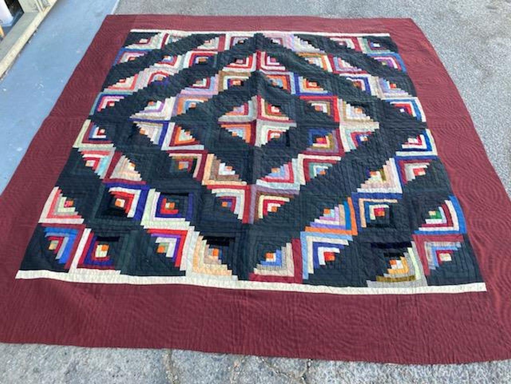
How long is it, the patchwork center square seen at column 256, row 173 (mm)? roughly 1500 mm
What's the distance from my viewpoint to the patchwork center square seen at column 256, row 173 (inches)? roughly 108.0 in
